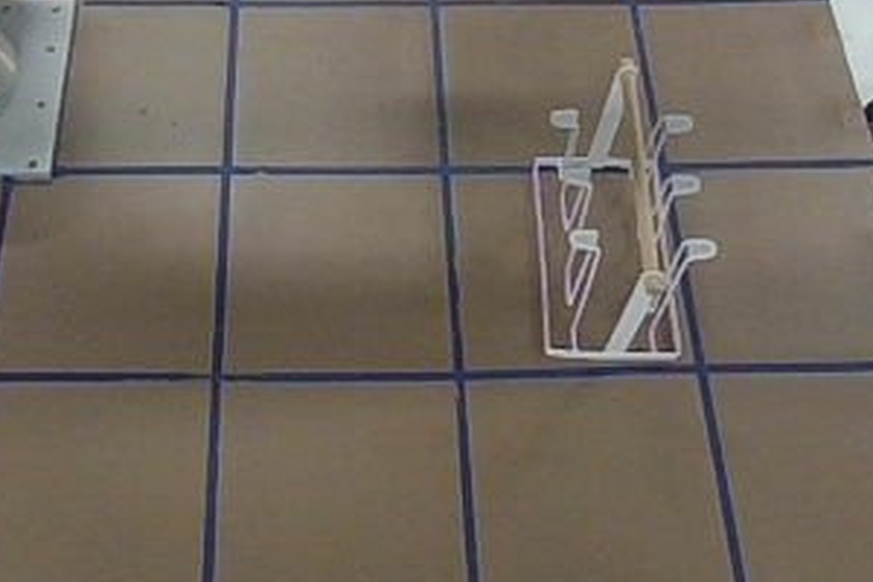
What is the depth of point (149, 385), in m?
1.060
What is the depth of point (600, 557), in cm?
97.7
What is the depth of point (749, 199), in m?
1.156
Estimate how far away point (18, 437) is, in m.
1.035
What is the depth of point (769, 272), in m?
1.116
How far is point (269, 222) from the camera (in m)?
1.149
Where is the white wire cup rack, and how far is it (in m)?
(609, 272), 1.117 m
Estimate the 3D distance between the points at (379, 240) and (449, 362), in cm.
15.5
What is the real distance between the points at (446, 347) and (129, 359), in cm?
31.8
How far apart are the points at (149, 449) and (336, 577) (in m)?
0.214
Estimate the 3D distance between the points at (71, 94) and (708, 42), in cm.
74.6
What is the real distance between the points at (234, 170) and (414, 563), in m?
0.459
